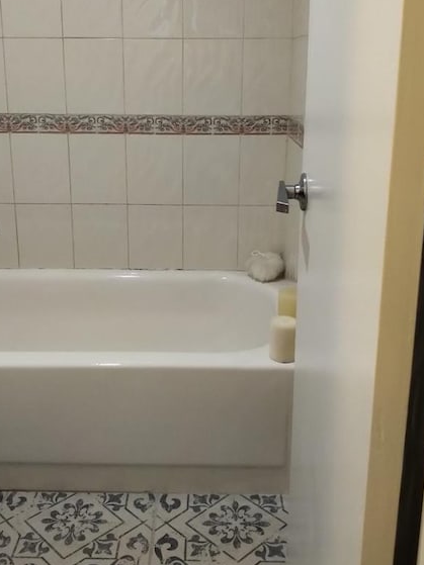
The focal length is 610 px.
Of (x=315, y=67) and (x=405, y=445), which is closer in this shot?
(x=405, y=445)

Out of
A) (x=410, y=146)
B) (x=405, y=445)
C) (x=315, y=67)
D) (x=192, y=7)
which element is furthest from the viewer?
(x=192, y=7)

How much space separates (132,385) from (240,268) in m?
0.85

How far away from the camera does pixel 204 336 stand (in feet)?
7.99

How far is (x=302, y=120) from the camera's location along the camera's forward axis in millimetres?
1990

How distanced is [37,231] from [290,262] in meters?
1.00

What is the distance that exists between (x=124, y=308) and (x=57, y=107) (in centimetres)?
83

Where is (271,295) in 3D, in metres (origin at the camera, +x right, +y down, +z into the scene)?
(0.22, 0.05, 2.24)

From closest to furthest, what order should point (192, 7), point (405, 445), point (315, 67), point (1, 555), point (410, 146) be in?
point (410, 146), point (405, 445), point (315, 67), point (1, 555), point (192, 7)

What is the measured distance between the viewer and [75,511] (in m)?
1.81

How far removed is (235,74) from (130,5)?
456mm

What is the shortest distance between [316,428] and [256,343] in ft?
4.12

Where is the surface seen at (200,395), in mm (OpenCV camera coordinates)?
(-33, 321, 1774)

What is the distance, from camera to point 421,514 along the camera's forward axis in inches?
25.5

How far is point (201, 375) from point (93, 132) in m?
1.07

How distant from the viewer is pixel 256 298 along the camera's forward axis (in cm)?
231

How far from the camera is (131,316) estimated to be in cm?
244

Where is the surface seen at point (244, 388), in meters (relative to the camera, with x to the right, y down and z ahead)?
(0.09, 0.30, 1.77)

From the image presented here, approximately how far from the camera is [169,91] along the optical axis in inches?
87.6

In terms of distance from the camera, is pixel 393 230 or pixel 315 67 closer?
pixel 393 230

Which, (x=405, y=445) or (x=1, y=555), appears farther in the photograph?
(x=1, y=555)

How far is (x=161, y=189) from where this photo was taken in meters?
2.35

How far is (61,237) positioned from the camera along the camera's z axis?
241 cm
